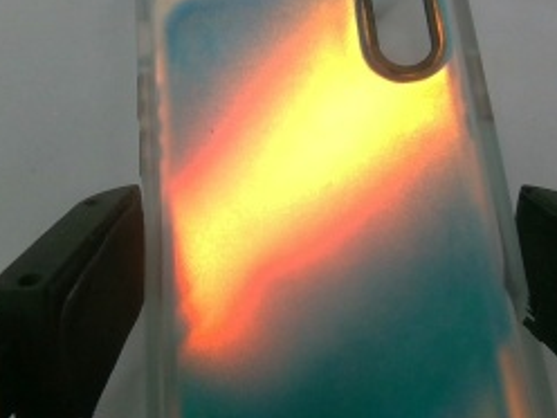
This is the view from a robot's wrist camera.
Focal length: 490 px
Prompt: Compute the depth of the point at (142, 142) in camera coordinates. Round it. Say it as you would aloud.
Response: Four inches

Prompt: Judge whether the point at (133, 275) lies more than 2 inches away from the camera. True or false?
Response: True

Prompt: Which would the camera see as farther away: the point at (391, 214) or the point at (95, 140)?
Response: The point at (95, 140)

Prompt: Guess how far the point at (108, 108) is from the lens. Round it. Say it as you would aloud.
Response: Five inches

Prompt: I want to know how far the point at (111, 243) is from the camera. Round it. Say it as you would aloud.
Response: Three inches

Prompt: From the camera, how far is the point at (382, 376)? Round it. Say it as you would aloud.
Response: Three inches

